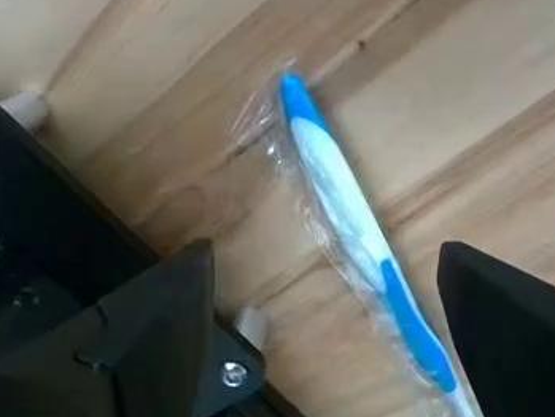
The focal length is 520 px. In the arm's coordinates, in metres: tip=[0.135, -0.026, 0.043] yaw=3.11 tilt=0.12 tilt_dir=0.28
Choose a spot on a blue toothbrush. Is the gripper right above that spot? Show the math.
Blue toothbrush: at (325, 164)
Going straight down, the gripper lands at: (331, 186)
Error right in the image ≈ -0.002 m
Error up in the image ≈ 0.007 m
Image right, in the arm's axes = (cos(yaw), sin(yaw)) = (cos(3.11), sin(3.11)) = (-1.000, 0.032)
Image up, in the arm's axes = (-sin(yaw), cos(yaw)) = (-0.032, -1.000)
Move = error right * image right + error up * image up = -0.002 * (-1.000, 0.032) + 0.007 * (-0.032, -1.000) = (0.002, -0.007) m
New position = tip + move = (0.135, -0.026) + (0.002, -0.007) = (0.137, -0.033) m
Distance to move = sqrt(0.002^2 + (-0.007)^2) = 0.007 m
Lined up (within 0.02 m)? 0.007 < 0.02, so yes
